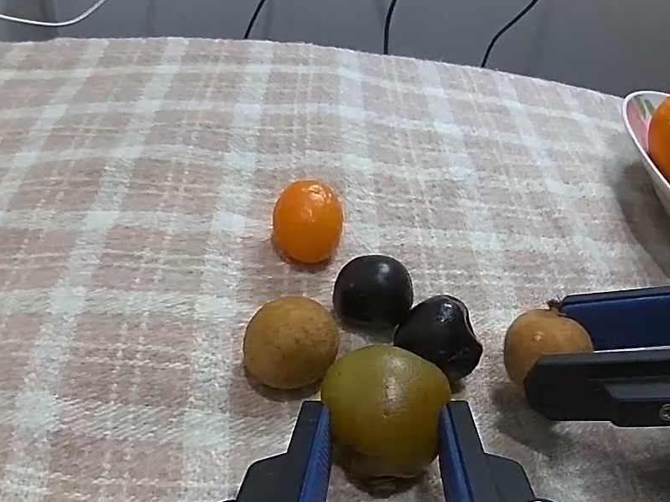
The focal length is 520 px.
Is the measured width of the small orange fruit at (x=308, y=212) below 5cm? -> Yes.
Hey, quick question: would the brown fruit at (x=290, y=348) be too wide for the gripper if the fingers open to 6cm? -> No.
Which direction on screen, down or up, brings the brown fruit at (x=290, y=348) to the small orange fruit at (x=308, y=212)? -> Up.
